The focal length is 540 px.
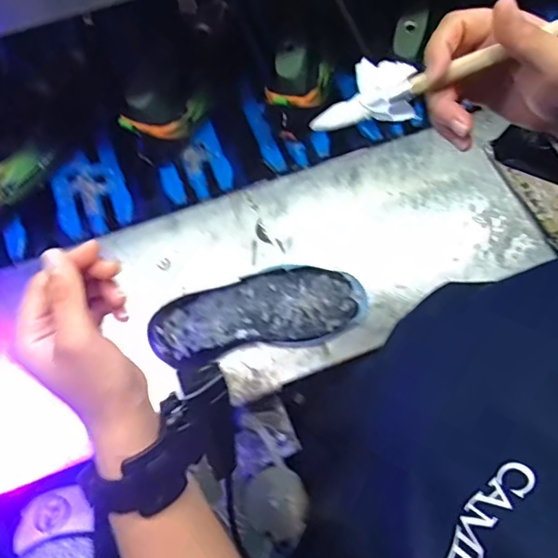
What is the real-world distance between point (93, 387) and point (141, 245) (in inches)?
15.07

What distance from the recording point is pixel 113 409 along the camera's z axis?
292mm

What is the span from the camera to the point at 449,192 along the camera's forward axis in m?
0.707

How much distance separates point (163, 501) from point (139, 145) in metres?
0.488

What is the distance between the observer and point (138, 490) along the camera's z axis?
0.995 ft

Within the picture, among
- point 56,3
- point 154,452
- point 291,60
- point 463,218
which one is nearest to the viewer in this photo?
point 154,452

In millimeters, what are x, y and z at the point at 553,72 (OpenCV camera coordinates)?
(152, -115, 302)

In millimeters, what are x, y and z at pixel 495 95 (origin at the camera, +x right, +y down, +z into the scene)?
(140, -119, 351)

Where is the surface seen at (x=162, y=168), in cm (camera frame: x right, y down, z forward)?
(-15.6, -14.8, 70.8)

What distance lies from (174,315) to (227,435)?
10.61 inches

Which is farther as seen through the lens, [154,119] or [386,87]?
[154,119]

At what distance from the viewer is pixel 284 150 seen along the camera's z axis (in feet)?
2.396

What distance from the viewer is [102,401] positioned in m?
0.288

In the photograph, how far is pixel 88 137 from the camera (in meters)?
0.720

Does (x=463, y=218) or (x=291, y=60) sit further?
(x=463, y=218)

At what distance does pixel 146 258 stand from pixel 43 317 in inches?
14.08

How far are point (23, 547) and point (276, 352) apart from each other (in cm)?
43.1

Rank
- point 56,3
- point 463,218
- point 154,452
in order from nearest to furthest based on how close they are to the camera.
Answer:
point 154,452
point 56,3
point 463,218

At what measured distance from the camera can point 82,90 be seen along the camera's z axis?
0.707 meters

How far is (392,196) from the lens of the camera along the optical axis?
69.2 cm

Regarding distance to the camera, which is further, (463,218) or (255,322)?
(463,218)

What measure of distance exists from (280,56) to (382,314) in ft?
1.052

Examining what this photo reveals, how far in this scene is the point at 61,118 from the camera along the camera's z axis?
26.99 inches
